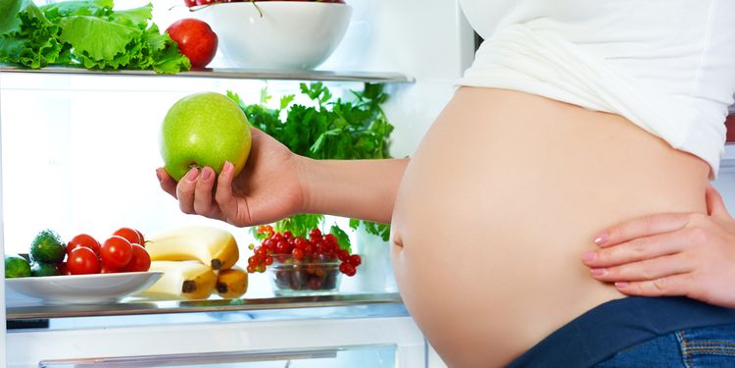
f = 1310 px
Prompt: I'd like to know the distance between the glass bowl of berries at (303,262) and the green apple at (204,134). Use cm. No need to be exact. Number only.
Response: 49

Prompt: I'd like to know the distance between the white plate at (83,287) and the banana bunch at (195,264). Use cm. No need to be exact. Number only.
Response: 16

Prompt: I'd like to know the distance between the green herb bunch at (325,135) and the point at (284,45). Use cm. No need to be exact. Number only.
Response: 13

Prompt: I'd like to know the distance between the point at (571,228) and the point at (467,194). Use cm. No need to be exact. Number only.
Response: 9

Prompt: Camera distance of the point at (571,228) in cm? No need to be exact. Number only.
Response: 102

